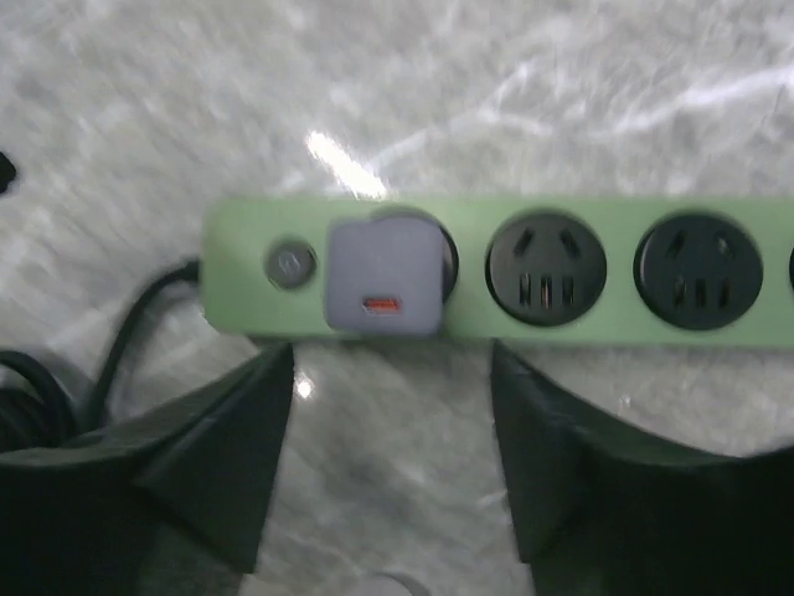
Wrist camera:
Query: If the green power strip at (243, 303) stays put and the grey charger at (385, 272) is nudged so they separate, which way is the grey charger at (385, 272) nudged, left or right, as the camera sees it?
Result: right
Query: To push the green power strip at (243, 303) toward the grey charger at (385, 272), which side of the green power strip at (243, 303) does my hand go on, right or left, from the camera's view?
Result: left
